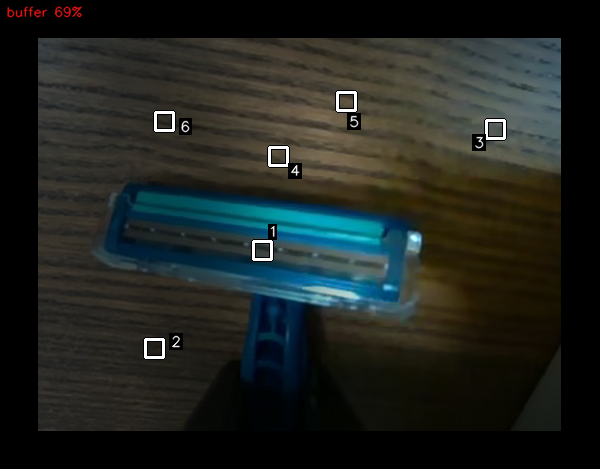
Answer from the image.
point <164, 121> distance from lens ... 0.073 metres
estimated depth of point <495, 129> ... 0.080 metres
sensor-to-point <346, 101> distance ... 0.075 metres
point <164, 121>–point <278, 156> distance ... 0.018 metres
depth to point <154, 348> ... 0.093 metres
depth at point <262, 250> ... 0.075 metres
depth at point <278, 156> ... 0.078 metres
